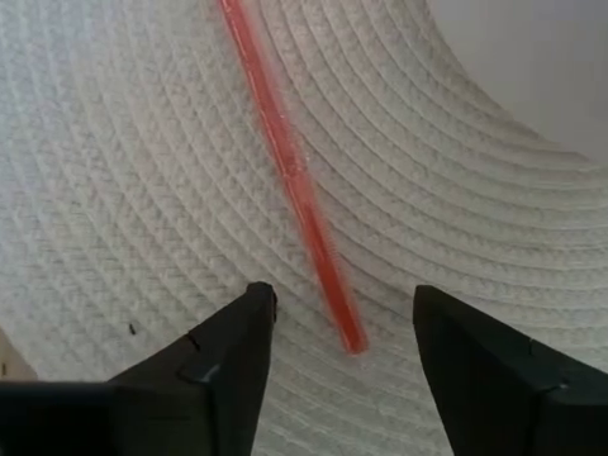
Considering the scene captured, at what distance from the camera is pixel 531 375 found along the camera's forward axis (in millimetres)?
60

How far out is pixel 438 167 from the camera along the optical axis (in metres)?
0.113

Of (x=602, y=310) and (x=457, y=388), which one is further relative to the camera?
(x=602, y=310)

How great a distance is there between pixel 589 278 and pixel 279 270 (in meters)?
0.086

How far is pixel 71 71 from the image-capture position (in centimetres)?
10.4

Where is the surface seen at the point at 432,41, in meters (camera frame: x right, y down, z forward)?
(0.036, -0.052, 0.115)

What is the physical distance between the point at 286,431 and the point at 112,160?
82 mm

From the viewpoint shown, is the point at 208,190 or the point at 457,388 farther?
the point at 208,190

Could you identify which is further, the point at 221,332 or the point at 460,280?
the point at 460,280

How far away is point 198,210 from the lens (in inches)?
4.15

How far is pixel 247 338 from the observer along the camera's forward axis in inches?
3.13

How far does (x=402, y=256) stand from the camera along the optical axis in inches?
4.32

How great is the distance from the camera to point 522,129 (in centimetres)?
11.4

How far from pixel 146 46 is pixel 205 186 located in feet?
0.134

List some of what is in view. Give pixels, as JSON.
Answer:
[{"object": "bowl", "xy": [594, 63]}]

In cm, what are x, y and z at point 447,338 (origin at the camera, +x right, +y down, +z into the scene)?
(2.7, 2.1, 7.7)

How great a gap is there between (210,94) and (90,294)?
0.060 m

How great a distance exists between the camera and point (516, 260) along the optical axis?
11.2 cm
